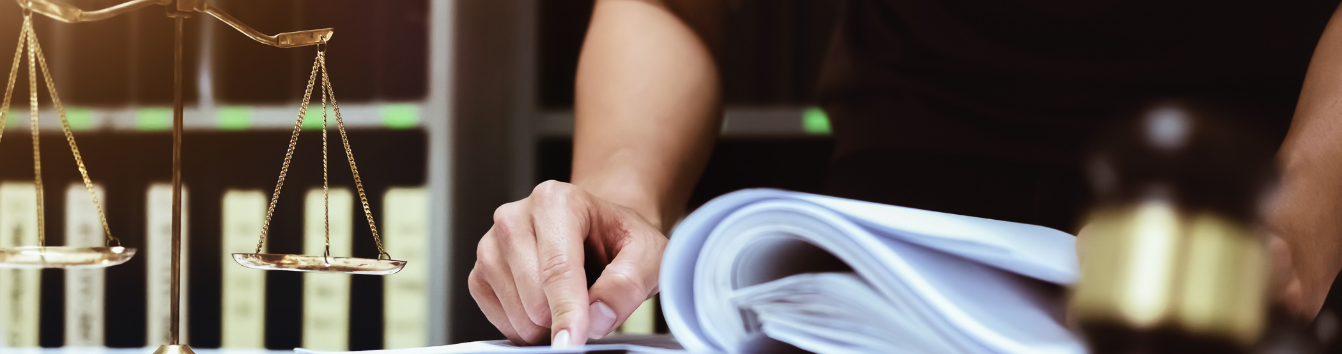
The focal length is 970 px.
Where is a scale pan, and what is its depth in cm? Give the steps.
Location: (318, 263)
Opposite edges: (234, 259), (404, 267)
Apparent size = √((404 - 234)² + (267 - 259)²) = 170 px
True size ≈ 10.0 cm
Depth = focal length × true size / apparent size = 970 × 10.0 / 170 = 57.1 cm
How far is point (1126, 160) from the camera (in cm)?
35.1
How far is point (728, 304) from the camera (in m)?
0.502
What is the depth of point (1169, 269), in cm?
33.6
